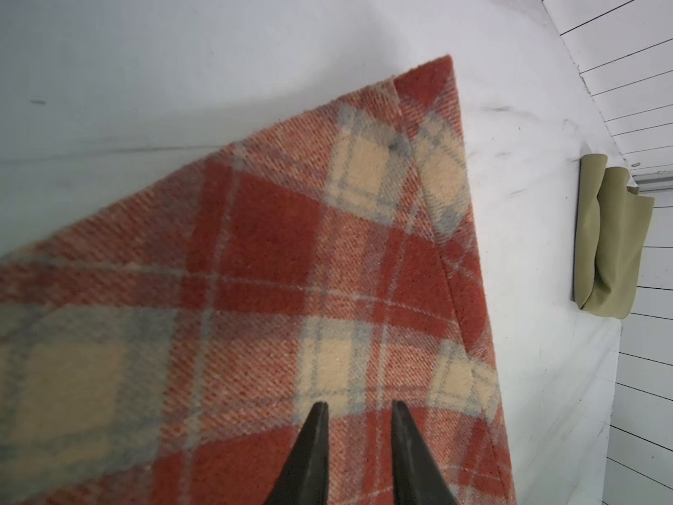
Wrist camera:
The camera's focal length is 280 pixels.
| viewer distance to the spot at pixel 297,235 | 5 inches |
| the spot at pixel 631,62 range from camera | 13 inches |
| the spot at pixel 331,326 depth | 5 inches |
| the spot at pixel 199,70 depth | 4 inches |
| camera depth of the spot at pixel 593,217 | 13 inches |
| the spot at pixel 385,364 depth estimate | 6 inches |
